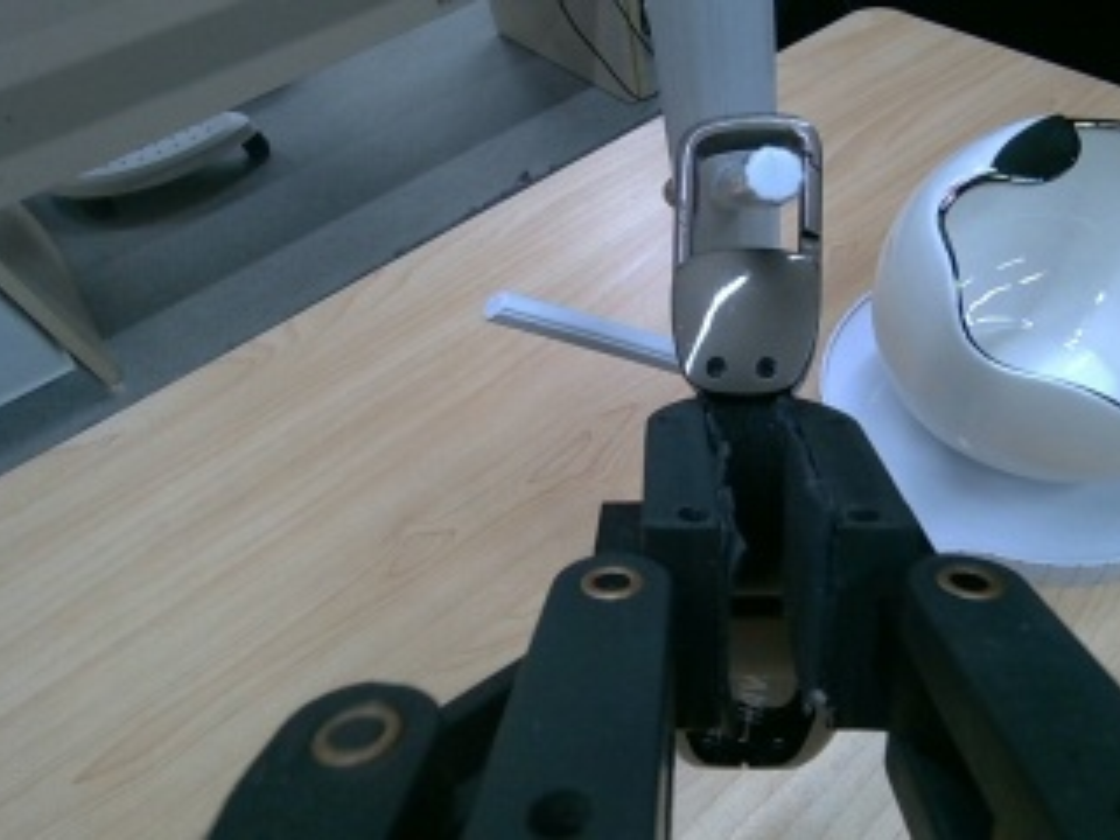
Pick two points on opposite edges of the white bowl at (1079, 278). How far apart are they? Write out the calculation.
Real size ≈ 12.0 cm
Edge pixels: (1074, 120), (1074, 477)
Size in pixels = 477 − 120 = 357 px
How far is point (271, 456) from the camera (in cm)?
36.1
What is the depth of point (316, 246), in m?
1.494
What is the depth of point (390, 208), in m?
1.552
